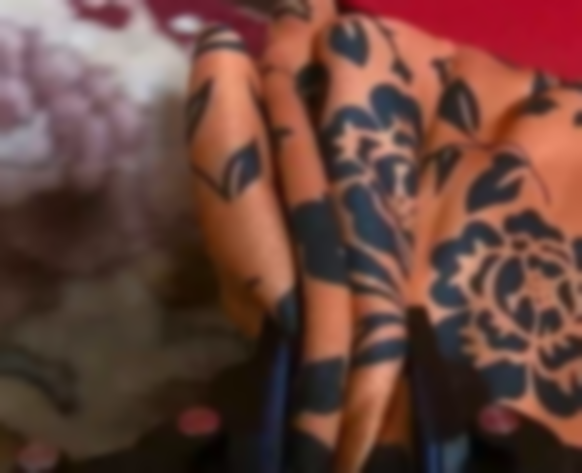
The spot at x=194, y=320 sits 7.8 inches from the camera.
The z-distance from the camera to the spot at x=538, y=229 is 5.7 inches.
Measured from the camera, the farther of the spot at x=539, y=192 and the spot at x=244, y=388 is the spot at x=539, y=192.
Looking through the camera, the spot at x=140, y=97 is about 9.2 inches away.
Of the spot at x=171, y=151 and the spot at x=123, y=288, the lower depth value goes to the spot at x=123, y=288.
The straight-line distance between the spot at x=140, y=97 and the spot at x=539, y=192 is 7.0 inches.
